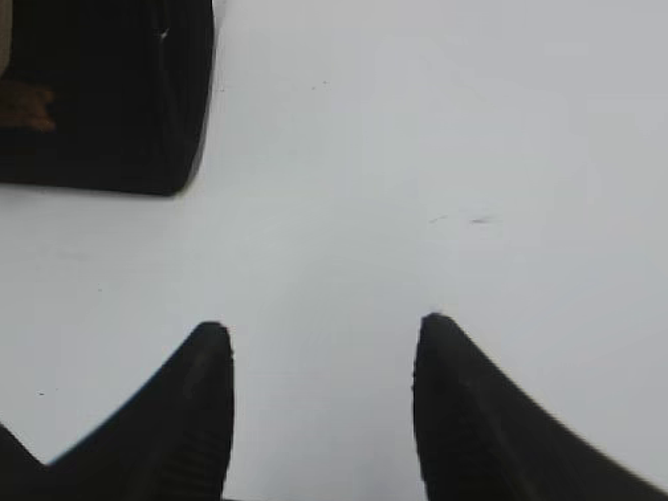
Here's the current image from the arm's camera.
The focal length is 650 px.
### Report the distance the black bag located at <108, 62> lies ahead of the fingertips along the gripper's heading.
21.6cm

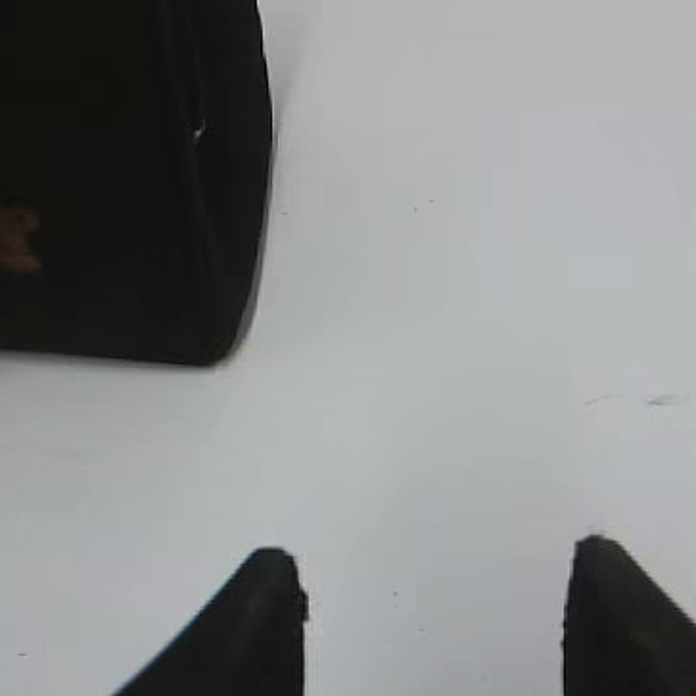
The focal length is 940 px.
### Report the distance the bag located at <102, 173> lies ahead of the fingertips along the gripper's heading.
21.5cm

